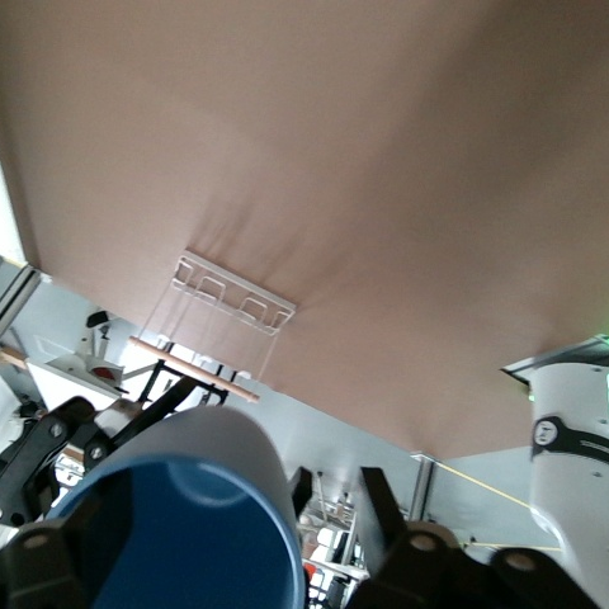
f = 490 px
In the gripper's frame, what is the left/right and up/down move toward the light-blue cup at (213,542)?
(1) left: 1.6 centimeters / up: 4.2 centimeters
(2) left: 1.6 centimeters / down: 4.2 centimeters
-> (2) left: 1.6 centimeters / down: 4.2 centimeters
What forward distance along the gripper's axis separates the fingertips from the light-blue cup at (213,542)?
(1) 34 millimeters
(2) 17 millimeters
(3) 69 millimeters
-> (1) 34 millimeters
